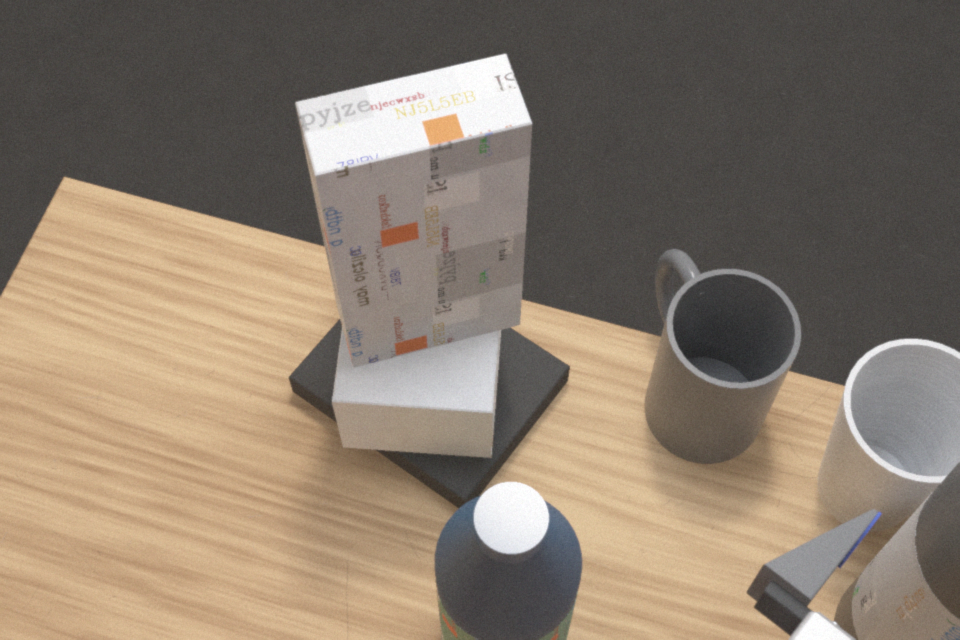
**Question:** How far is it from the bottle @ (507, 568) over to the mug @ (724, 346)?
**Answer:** 263 millimetres

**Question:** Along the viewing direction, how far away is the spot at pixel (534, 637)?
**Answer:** 587 millimetres

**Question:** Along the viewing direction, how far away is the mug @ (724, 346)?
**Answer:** 763 millimetres

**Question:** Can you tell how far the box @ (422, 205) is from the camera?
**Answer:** 569 millimetres

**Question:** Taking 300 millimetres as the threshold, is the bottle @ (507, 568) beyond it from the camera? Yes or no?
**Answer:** Yes

